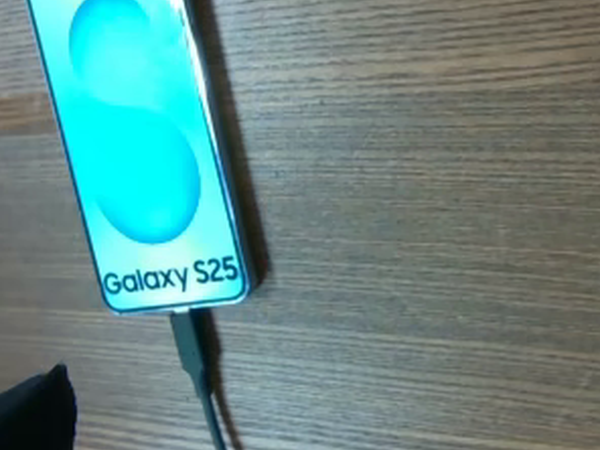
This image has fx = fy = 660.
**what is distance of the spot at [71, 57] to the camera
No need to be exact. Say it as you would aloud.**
twenty-six centimetres

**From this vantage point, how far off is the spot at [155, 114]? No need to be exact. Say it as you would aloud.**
twenty-four centimetres

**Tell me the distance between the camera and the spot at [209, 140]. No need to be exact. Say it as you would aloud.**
twenty-four centimetres

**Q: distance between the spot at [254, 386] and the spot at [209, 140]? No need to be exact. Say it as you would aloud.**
ten centimetres

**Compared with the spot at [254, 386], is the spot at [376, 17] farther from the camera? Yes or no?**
no

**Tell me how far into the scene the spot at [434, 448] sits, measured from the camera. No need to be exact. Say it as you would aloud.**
twenty-three centimetres

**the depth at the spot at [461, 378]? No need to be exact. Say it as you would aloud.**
twenty-two centimetres

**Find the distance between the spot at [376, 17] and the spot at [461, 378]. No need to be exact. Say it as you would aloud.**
twelve centimetres

